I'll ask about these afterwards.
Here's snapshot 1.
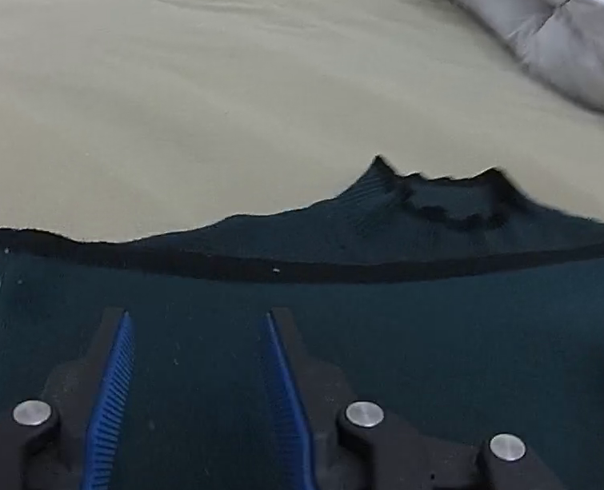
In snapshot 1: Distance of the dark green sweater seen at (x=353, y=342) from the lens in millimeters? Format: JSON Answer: {"answer_mm": 196}
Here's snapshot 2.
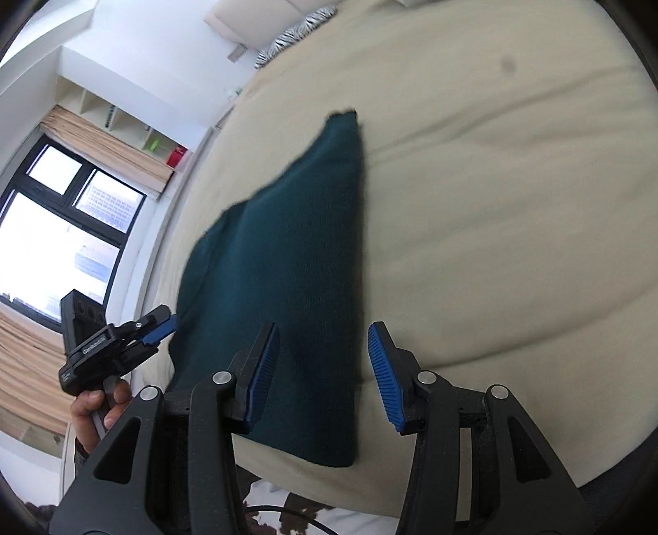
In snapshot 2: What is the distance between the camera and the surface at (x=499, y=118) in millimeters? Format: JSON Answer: {"answer_mm": 141}
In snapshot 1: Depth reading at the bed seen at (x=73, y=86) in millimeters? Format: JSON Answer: {"answer_mm": 298}
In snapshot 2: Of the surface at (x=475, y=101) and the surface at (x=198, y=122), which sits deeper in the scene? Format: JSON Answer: {"answer": "surface at (x=198, y=122)"}
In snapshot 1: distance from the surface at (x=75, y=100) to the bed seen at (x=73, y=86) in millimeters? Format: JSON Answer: {"answer_mm": 20}
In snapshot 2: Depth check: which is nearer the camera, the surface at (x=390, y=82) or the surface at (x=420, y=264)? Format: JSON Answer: {"answer": "surface at (x=420, y=264)"}
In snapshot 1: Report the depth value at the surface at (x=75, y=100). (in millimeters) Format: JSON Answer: {"answer_mm": 287}
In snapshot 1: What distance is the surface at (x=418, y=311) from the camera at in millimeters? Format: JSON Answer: {"answer_mm": 217}
